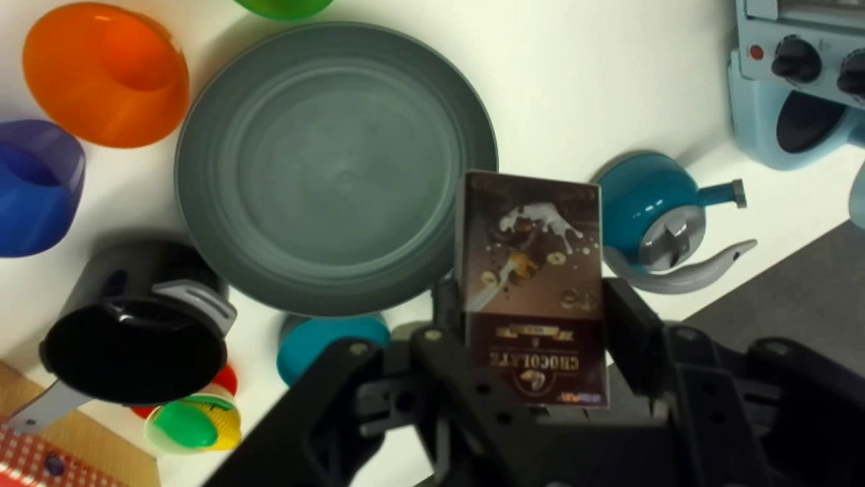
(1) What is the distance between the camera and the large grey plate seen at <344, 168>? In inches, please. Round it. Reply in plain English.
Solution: It's 17 in away.
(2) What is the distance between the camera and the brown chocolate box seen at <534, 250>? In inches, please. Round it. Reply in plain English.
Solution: It's 6 in away.
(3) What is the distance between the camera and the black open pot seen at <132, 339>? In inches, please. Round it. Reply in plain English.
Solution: It's 17 in away.
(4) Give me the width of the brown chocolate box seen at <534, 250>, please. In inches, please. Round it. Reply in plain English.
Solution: I'd say 2 in.
